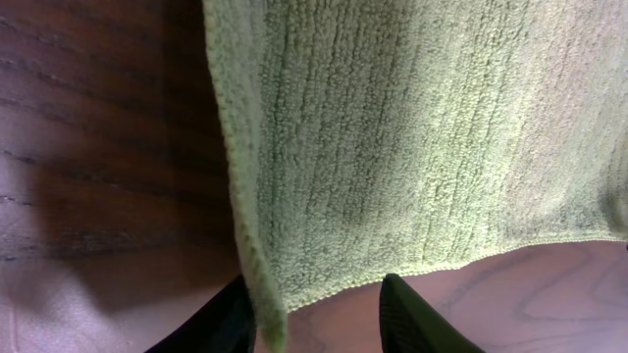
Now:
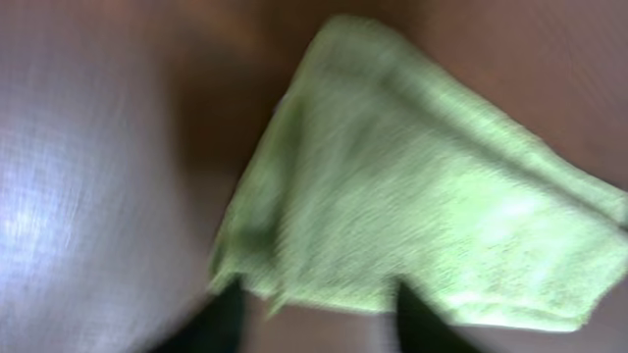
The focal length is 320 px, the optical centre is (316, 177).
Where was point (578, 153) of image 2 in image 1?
out of view
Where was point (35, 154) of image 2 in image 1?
out of view
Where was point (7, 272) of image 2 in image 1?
out of view
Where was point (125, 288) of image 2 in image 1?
out of view
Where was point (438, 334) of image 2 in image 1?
on the gripper
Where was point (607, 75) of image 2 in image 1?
out of view
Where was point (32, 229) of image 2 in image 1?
out of view
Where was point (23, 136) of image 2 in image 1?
out of view
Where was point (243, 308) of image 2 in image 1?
on the gripper
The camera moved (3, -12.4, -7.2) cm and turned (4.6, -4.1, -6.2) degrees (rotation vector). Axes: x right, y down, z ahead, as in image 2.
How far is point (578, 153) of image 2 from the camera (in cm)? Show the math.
Match in image 1: out of view, so can't triangulate
Estimated depth ≈ 21.4 cm
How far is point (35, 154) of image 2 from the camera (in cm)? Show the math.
Match in image 1: out of view, so can't triangulate
Estimated depth ≈ 9.6 cm
